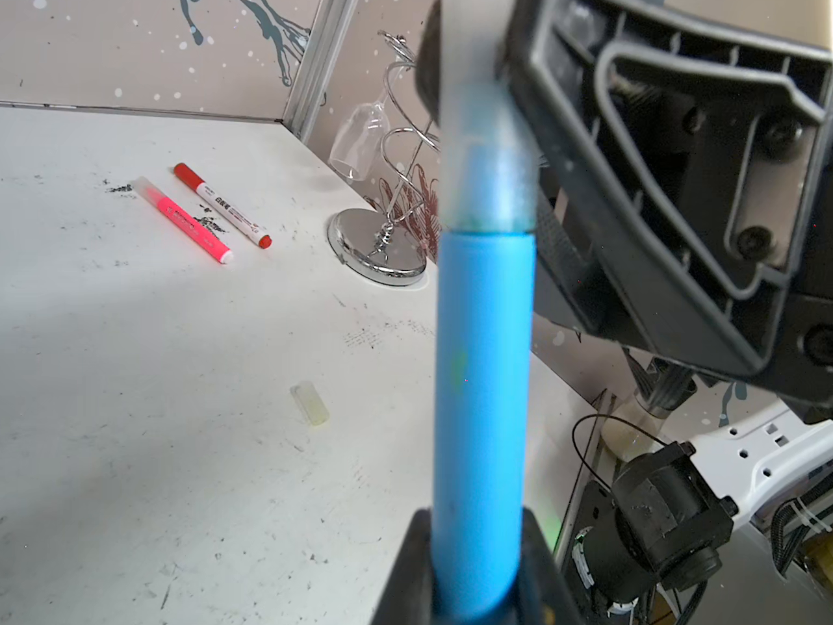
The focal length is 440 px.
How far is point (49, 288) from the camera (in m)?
0.35
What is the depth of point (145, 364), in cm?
34.6
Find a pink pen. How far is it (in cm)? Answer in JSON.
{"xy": [141, 184], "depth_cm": 47.9}
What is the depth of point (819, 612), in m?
0.56
